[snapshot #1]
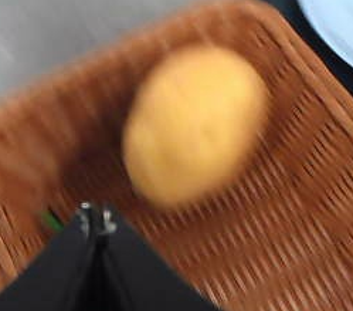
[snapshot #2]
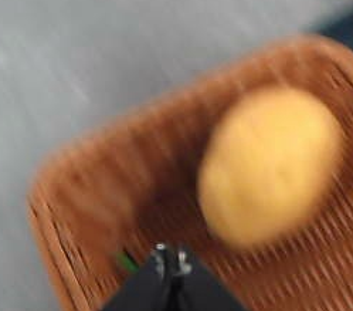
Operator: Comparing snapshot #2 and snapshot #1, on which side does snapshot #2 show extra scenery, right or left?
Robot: Left.
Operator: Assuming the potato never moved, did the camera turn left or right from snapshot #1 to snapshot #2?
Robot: Left.
